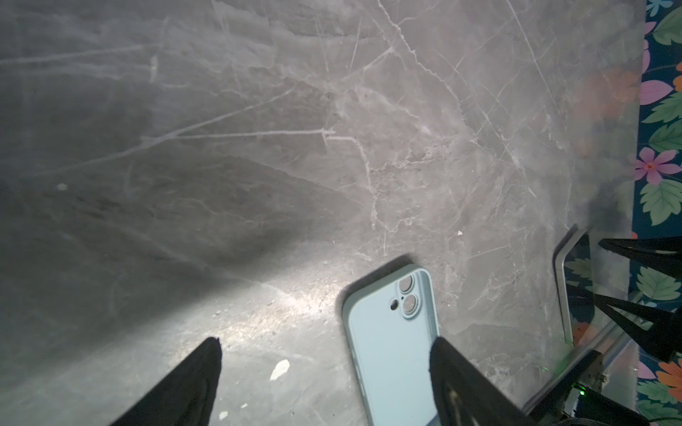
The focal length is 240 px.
What's the camera depth reading for the point at (346, 252)?
A: 16.2 centimeters B: 27.2 centimeters
Answer: A
distance from camera to the point at (347, 146)?
A: 8.6 centimeters B: 15.5 centimeters
Answer: B
Please report the distance between the lens and the point at (125, 229).
A: 5.6 centimeters B: 10.9 centimeters
Answer: B
